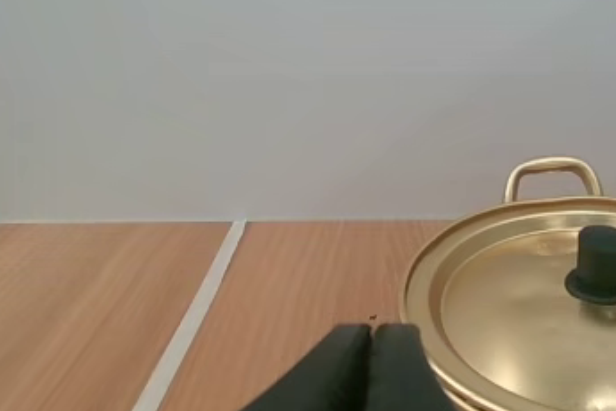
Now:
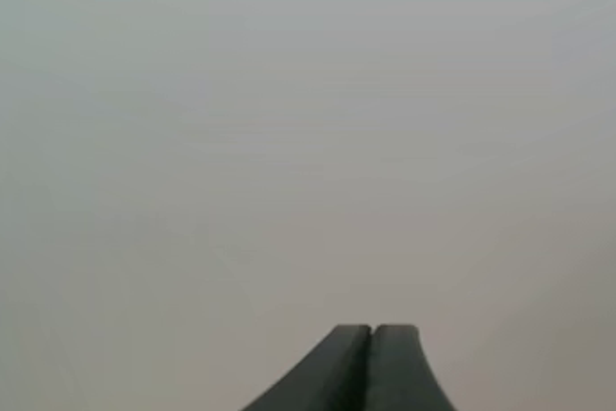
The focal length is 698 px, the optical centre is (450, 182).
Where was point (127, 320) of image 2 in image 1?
[73, 23]
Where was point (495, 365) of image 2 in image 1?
[518, 94]
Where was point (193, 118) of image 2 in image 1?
out of view
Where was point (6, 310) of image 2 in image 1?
out of view
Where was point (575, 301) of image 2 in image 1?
out of view
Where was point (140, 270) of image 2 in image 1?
out of view
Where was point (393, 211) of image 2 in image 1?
out of view
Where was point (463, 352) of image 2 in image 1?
[480, 77]
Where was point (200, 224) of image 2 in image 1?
out of view
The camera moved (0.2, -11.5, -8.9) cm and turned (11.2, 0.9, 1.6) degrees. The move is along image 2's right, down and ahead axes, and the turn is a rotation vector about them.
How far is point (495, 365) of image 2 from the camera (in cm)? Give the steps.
Match in image 1: (518, 94)
Lens distortion: small
Corrected for the turn = (518, 94) rotated by (-11.2, -0.9, -1.6) degrees = (506, 229)
Shift in y = 229 - 365 = -136 px
Pixels from centre = 229 - 182 = 47 px
Depth = (focal length × move down - pixels from centre × move ahead) / shift = (698 × (-11.5) - 47 × (-8.9)) / (-136) = (-8027 - (-418.3)) / (-136) = -7608.7 / (-136) = 55.9 cm
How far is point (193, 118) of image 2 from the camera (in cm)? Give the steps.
Match in image 1: out of view, so can't triangulate
Depth by eye ≈ 48.9 cm
